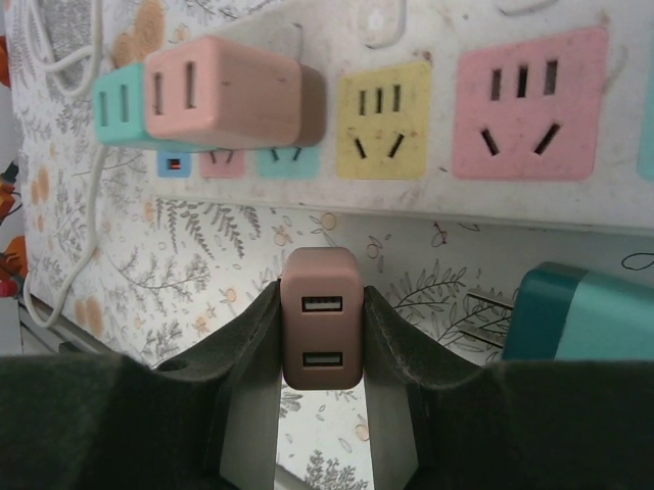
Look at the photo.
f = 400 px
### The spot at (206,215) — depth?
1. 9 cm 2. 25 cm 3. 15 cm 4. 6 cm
2. 25 cm

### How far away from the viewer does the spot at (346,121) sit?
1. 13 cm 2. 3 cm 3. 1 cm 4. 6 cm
1. 13 cm

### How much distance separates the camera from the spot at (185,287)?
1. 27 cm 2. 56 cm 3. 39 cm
1. 27 cm

